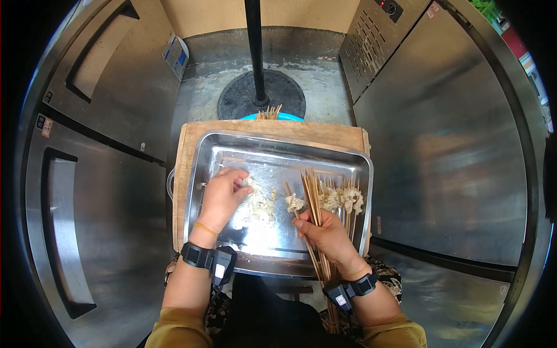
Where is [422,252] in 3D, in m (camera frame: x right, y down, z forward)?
(0.342, 0.187, 0.321)

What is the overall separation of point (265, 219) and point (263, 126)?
214 mm

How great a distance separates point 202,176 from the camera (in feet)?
1.187

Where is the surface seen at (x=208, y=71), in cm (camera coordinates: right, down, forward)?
(-42.3, -58.3, 78.3)

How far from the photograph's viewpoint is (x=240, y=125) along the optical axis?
40.5cm

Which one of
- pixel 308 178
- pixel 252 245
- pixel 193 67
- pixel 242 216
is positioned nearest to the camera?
pixel 308 178

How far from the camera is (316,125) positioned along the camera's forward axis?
0.422 meters

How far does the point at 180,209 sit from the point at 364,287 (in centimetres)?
42.1

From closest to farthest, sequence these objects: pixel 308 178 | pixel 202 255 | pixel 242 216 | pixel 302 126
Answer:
pixel 202 255
pixel 308 178
pixel 242 216
pixel 302 126

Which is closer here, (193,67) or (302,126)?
(302,126)

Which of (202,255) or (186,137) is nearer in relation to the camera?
(202,255)

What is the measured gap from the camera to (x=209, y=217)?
0.266 m

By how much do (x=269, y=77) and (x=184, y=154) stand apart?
0.613 meters

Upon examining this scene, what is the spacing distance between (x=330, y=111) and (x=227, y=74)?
579mm

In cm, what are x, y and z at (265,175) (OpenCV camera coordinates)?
(-4.5, -0.7, 39.0)

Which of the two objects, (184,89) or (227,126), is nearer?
(227,126)

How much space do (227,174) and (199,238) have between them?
0.409ft

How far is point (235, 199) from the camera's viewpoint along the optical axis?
1.009 feet

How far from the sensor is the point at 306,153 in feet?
1.308

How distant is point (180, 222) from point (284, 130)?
33.5 centimetres

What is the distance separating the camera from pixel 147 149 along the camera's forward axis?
42.5cm

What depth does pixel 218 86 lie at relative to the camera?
792 mm

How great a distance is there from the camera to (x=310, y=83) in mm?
849
